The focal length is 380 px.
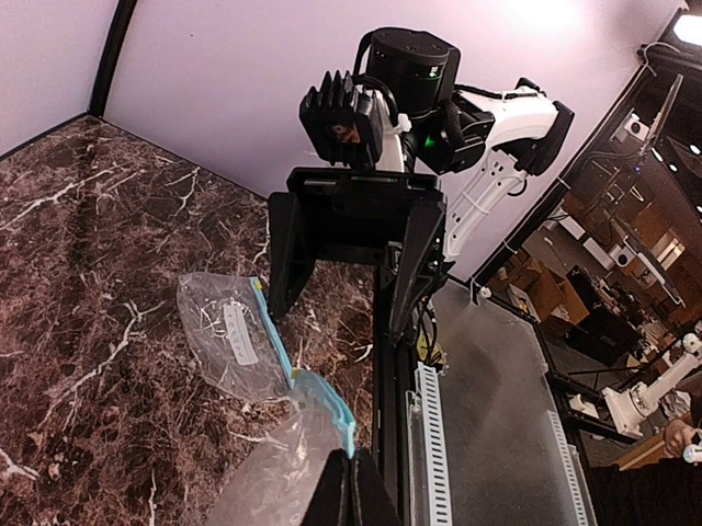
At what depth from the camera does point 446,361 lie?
2.144 ft

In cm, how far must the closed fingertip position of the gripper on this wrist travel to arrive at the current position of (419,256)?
13.1

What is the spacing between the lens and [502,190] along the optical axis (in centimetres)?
52.3

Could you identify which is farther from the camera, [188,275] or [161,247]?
[161,247]

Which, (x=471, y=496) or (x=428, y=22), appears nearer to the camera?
(x=471, y=496)

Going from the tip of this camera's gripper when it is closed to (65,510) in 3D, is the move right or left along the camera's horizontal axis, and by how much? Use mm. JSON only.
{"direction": "left", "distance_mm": 243}

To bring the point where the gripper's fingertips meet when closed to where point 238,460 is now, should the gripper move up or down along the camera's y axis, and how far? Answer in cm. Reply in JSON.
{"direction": "down", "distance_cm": 15.2}

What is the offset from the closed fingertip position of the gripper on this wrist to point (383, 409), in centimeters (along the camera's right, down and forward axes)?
(5.6, 14.9, 40.8)

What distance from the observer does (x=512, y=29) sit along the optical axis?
57.3cm

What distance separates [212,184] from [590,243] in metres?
0.857

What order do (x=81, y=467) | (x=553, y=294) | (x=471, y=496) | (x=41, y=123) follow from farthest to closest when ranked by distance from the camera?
(x=553, y=294) → (x=41, y=123) → (x=471, y=496) → (x=81, y=467)

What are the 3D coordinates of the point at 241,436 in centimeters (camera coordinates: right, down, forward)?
(-10.8, 18.7, 37.1)

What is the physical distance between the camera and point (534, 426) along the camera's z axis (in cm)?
63.7

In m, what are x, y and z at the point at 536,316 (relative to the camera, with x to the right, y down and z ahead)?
(1.763, 0.465, 3.069)

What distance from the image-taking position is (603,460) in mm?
712

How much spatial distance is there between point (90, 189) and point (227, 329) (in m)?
0.335

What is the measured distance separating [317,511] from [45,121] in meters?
0.814

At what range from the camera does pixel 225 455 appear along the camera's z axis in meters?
0.344

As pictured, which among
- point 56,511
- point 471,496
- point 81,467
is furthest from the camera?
point 471,496

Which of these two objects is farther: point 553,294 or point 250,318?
point 553,294

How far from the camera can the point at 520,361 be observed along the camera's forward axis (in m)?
0.793

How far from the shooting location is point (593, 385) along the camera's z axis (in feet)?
8.244

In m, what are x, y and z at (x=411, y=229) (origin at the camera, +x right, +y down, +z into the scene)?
(0.040, -0.020, 0.210)

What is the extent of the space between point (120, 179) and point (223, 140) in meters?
0.256

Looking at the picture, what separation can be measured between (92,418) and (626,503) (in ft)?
3.608

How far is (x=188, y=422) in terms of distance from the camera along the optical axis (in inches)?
13.78

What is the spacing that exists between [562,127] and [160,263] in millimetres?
583
